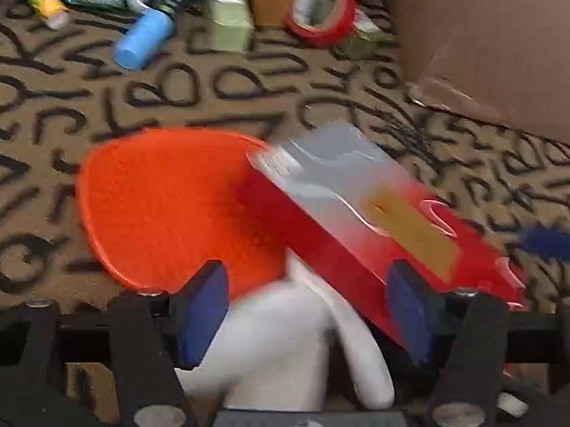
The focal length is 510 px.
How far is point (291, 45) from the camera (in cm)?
34.1
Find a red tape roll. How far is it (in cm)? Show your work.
Pixel: (321, 11)
Edges: (292, 0), (353, 23)
Span in pixels = sqrt((353 - 292)^2 + (23 - 0)^2) = 65 px
Physical span ≈ 4.6 cm
Distance from the camera = focal length * physical span / span in pixels = 510 * 4.6 / 65 = 36.1 cm
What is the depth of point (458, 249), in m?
0.175
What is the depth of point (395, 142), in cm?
31.6
